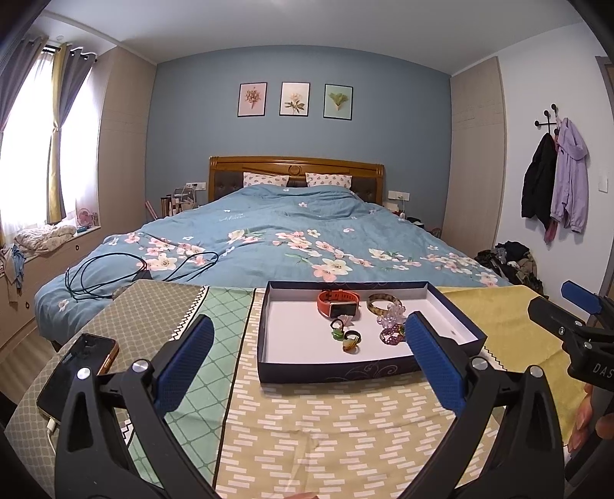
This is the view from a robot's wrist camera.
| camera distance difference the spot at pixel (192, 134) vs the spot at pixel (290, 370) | 1980 millimetres. |
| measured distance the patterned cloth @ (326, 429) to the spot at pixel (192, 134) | 2810 millimetres. |
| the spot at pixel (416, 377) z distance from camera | 227 millimetres. |
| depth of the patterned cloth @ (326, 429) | 167 millimetres. |
